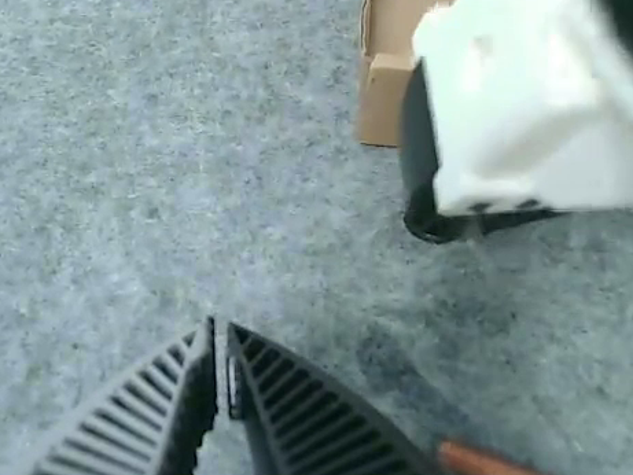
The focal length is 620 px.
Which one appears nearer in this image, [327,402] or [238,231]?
[327,402]

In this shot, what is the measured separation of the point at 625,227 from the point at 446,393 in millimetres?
82

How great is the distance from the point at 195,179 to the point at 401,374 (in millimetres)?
91

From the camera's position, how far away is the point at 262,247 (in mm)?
195

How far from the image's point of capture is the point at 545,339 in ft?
0.606

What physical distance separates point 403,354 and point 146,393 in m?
0.094

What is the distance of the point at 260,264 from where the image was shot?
0.192 metres

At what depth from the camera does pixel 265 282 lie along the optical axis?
0.189 metres

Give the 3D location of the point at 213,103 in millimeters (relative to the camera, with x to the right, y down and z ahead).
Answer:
(-37, -48, 220)

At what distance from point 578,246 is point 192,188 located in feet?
0.409

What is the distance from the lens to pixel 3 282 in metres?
0.185

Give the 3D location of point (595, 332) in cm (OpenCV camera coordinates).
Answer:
(8.1, 2.8, 18.7)

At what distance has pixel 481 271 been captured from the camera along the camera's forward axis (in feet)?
0.635

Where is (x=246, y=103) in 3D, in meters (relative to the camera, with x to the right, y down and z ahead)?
(-0.025, -0.048, 0.220)

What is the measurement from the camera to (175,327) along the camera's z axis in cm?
18.1

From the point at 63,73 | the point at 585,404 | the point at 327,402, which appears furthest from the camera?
the point at 63,73

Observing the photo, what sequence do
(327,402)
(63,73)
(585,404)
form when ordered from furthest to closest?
(63,73), (585,404), (327,402)

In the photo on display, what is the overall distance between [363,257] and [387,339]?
0.027 meters

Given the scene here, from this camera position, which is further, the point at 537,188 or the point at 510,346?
the point at 510,346

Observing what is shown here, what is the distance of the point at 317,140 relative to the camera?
0.213m

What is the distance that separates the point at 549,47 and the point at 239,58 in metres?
0.152

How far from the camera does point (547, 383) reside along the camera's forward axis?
179 millimetres

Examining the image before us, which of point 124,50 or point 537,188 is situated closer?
point 537,188
